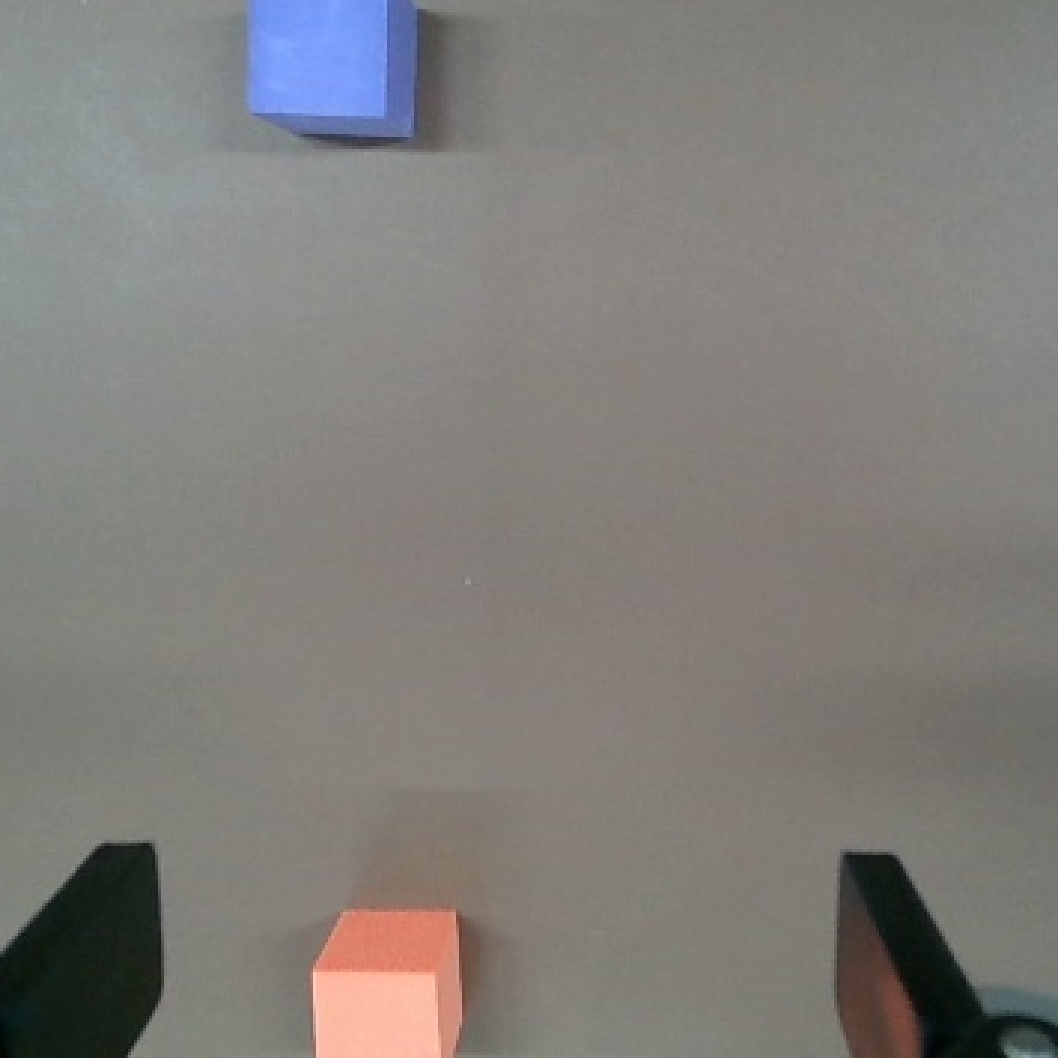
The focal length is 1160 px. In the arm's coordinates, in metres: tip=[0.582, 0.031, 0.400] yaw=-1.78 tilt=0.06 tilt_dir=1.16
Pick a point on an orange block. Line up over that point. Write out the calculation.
Orange block: pixel (388, 1008)
Going straight down, the gripper lands at: (602, 490)
Offset right in the image ≈ -0.103 m
Offset up in the image ≈ -0.240 m
Image right, in the arm's axes = (cos(yaw), sin(yaw)) = (cos(-1.78), sin(-1.78)) = (-0.208, -0.978)
Image up, in the arm's axes = (-sin(yaw), cos(yaw)) = (0.978, -0.208)
Move = offset right × image right + offset up × image up = -0.103 × (-0.208, -0.978) + (-0.240) × (0.978, -0.208) = (-0.213, 0.151) m
Goal = tip + move = (0.582, 0.031) + (-0.213, 0.151) = (0.369, 0.182) m
Length of the move = √((-0.213)² + 0.151²) = 0.261 m
Lined up to begin with (within 0.02 m)? 0.261 ≥ 0.02, so no
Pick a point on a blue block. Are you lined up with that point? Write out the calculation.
Blue block: pixel (329, 31)
Going straight down, the gripper lands at: (602, 490)
Offset right in the image ≈ -0.110 m
Offset up in the image ≈ 0.205 m
Image right, in the arm's axes = (cos(yaw), sin(yaw)) = (cos(-1.78), sin(-1.78)) = (-0.208, -0.978)
Image up, in the arm's axes = (-sin(yaw), cos(yaw)) = (0.978, -0.208)
Move = offset right × image right + offset up × image up = -0.110 × (-0.208, -0.978) + 0.205 × (0.978, -0.208) = (0.223, 0.065) m
Goal = tip + move = (0.582, 0.031) + (0.223, 0.065) = (0.805, 0.096) m
Length of the move = √(0.223² + 0.065²) = 0.232 m
Lined up (within 0.02 m)? 0.232 ≥ 0.02, so no
